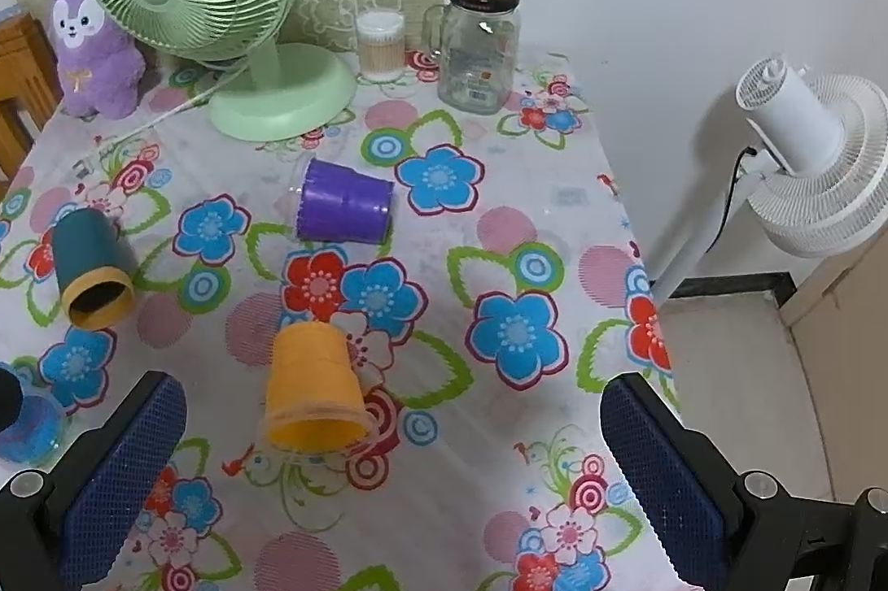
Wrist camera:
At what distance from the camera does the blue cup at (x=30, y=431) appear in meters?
0.323 meters

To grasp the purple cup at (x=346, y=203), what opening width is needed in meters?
0.075 meters

